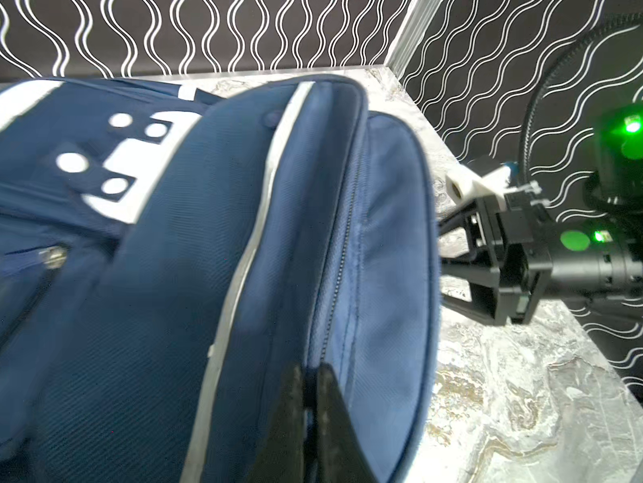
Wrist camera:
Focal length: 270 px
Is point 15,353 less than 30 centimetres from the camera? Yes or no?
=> yes
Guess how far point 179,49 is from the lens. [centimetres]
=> That's 40.1 centimetres.
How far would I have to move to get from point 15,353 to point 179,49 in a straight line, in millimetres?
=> About 417 millimetres apart.
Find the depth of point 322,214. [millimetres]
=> That's 116 millimetres.
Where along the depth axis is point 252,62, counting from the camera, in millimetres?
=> The camera is 472 millimetres from point 252,62.
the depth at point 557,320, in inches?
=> The camera is 16.8 inches from point 557,320.
